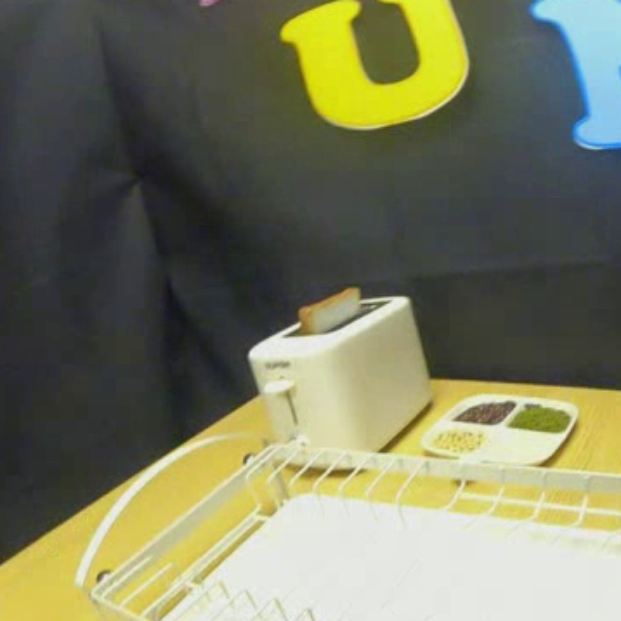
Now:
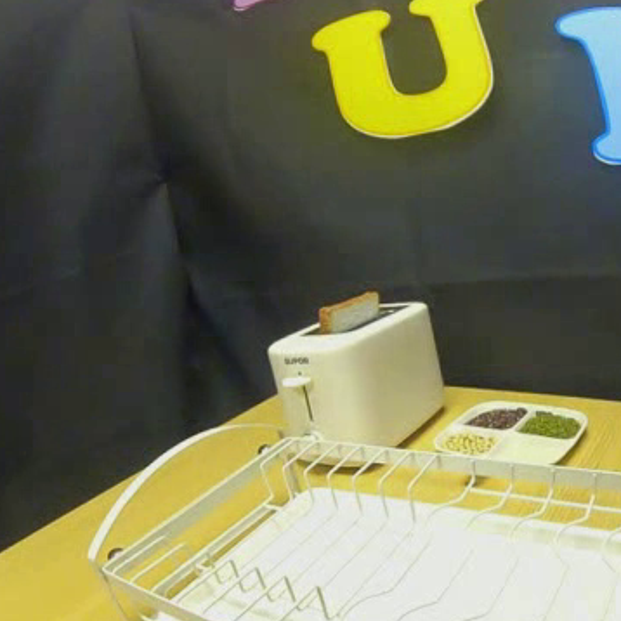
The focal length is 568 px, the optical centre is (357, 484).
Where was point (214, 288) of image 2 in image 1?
[193, 289]
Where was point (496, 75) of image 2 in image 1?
[471, 61]
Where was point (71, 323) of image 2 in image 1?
[51, 332]
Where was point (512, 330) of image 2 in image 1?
[498, 321]
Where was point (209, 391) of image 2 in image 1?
[194, 393]
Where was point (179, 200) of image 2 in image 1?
[153, 200]
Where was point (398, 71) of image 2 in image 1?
[370, 61]
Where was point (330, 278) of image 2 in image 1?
[311, 274]
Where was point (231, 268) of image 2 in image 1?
[210, 267]
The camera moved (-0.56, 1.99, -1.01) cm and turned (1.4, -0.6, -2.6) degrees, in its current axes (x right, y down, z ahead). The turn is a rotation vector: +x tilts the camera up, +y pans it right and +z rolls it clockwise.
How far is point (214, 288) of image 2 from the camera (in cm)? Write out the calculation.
Match in image 1: (193, 289)
Lens distortion: too large to triangulate
Depth by eye ≈ 105.8 cm
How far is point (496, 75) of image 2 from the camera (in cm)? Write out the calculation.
Match in image 1: (471, 61)
Lens distortion: too large to triangulate
Depth by eye ≈ 57.4 cm
